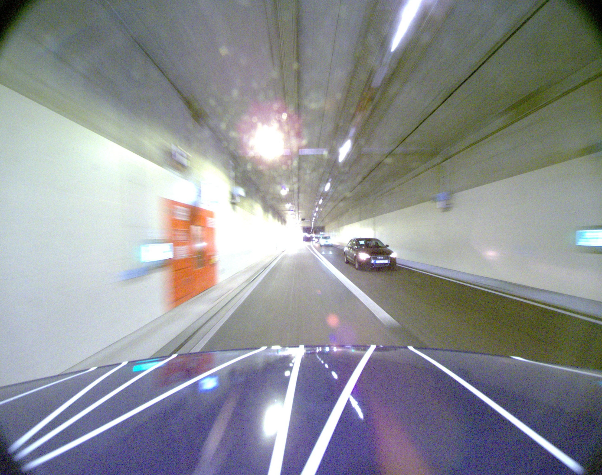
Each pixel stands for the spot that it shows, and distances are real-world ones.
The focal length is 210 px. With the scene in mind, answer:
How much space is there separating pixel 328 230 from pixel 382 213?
41.6 meters

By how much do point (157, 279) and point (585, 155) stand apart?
911 cm

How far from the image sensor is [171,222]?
15.4ft

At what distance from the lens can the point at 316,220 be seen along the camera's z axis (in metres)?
45.4

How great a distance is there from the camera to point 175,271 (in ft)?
15.7

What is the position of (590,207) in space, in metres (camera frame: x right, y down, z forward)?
(5.87, -0.67, 4.31)

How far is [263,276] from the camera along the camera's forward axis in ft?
30.8

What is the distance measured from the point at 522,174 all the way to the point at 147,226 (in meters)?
9.04

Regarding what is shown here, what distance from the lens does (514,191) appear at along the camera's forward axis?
5.85 m

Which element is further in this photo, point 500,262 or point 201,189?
point 500,262

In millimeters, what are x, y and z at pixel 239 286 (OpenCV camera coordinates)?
(-2212, 1626, 7440)

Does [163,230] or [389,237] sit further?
[389,237]

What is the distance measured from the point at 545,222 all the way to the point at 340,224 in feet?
98.1

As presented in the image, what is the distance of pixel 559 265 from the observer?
16.0 ft

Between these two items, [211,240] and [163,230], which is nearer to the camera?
[163,230]

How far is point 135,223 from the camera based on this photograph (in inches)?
144

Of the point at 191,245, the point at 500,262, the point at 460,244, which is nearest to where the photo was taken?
the point at 191,245

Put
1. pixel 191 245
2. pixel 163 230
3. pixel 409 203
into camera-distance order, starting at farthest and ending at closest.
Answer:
pixel 409 203 → pixel 191 245 → pixel 163 230

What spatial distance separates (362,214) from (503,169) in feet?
48.8

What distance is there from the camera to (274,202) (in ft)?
66.5

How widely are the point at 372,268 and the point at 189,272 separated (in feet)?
25.6

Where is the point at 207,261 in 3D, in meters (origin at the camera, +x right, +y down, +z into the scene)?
(-2.87, 0.65, 6.39)

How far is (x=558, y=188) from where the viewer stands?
4844 millimetres
